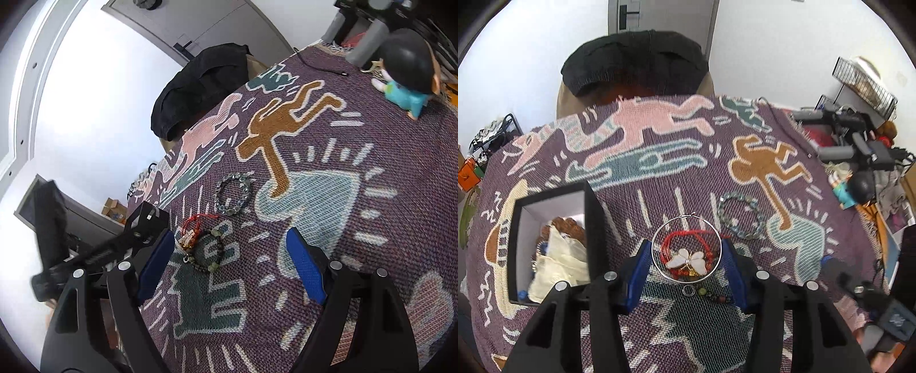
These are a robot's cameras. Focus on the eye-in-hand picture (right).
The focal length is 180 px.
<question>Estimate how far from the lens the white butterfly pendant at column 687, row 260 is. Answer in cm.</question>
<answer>17.4 cm.</answer>
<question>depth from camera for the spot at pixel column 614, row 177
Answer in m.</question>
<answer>0.231 m.</answer>
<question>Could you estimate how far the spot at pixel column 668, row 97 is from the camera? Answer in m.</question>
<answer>Maybe 0.335 m.</answer>
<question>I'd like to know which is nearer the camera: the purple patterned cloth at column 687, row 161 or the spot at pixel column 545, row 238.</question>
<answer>The spot at pixel column 545, row 238 is in front.</answer>
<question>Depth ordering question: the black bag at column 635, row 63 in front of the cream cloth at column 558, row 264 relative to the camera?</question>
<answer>No.</answer>
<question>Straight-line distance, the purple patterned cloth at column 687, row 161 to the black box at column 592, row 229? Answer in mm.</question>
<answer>168 mm</answer>
